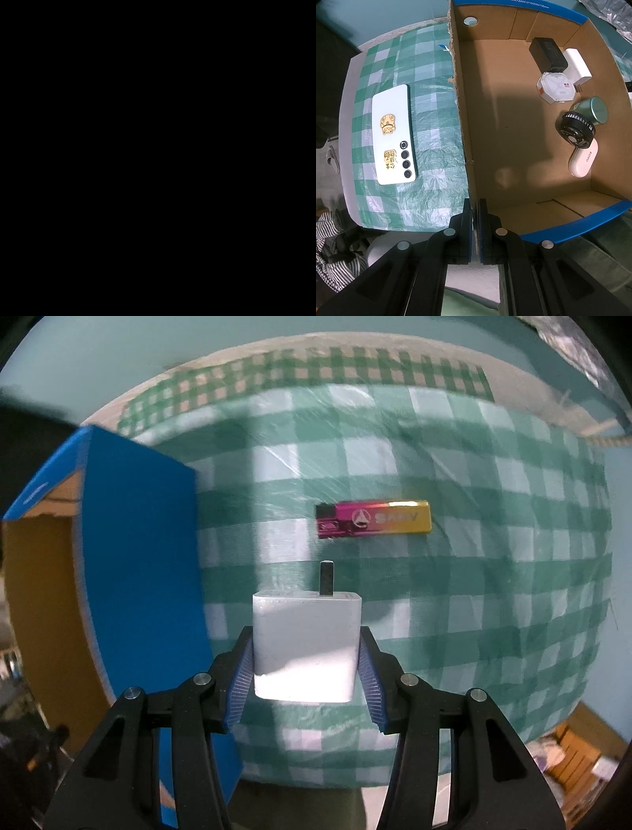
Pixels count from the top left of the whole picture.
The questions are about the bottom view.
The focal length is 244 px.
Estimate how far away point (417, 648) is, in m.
0.167
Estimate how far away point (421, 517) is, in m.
0.147
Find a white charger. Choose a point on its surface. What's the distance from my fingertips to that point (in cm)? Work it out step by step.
Where the fingertips would meet: at (308, 638), depth ≈ 12.9 cm
White charger: at (306, 644), depth ≈ 10.6 cm
Ahead = object depth - fingertip depth = 10.6 - 12.9 = -2.3 cm
Right of the fingertips ≈ -0.1 cm
Down from the fingertips ≈ -0.4 cm
Straight-line distance = √(ahead² + right² + down²) = √((-2.3)² + (-0.1)² + (-0.4)²) = 2.3 cm
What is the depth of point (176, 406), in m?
0.168
